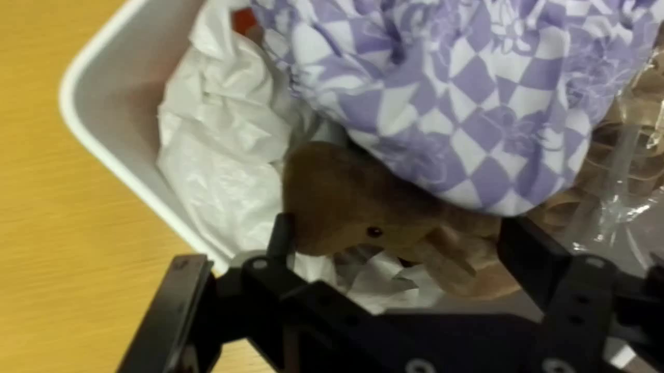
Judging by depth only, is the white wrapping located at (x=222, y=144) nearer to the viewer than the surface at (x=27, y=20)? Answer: yes
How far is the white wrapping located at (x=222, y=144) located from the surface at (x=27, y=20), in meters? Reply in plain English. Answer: The direct distance between the white wrapping located at (x=222, y=144) and the surface at (x=27, y=20) works out to 0.282 m.
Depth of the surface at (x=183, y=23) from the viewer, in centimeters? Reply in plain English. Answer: In camera coordinates, the surface at (x=183, y=23) has a depth of 21.5 cm.
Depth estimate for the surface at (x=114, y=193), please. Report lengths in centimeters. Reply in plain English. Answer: The range from the camera to the surface at (x=114, y=193) is 34.0 cm.
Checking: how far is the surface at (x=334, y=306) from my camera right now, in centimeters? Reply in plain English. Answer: Measured from the camera, the surface at (x=334, y=306) is 8.7 cm away.
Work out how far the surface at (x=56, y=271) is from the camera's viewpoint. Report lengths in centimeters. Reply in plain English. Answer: The estimated depth of the surface at (x=56, y=271) from the camera is 34.3 cm.
